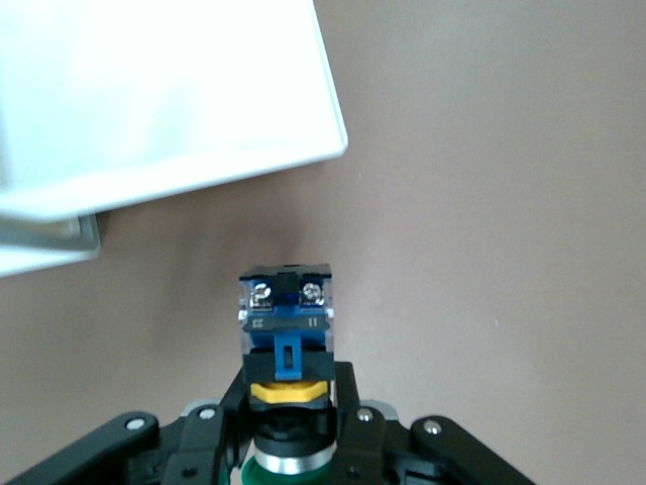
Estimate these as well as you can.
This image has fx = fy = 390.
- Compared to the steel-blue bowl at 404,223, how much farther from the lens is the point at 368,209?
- I can't see the steel-blue bowl here.
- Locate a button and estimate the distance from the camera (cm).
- 288,312, 12.0 centimetres
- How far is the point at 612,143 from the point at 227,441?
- about 37.7 centimetres
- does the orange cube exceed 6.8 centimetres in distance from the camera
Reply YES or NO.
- I can't find the orange cube in this picture.
